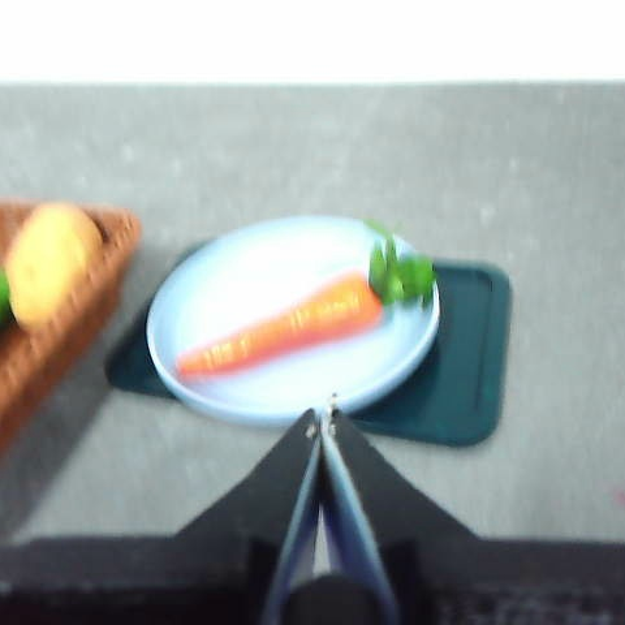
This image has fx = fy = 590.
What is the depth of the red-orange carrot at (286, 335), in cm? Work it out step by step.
Actual span: about 12.4 cm
Endpoints: (202, 376), (374, 293)
Span in the image = sqrt((374 - 202)^2 + (376 - 293)^2) = 191 px
Depth = focal length * actual span / span in the image = 590 * 12.4 / 191 = 38.3 cm
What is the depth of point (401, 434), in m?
0.346
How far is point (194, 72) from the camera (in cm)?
80.3
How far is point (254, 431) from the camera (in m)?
0.366
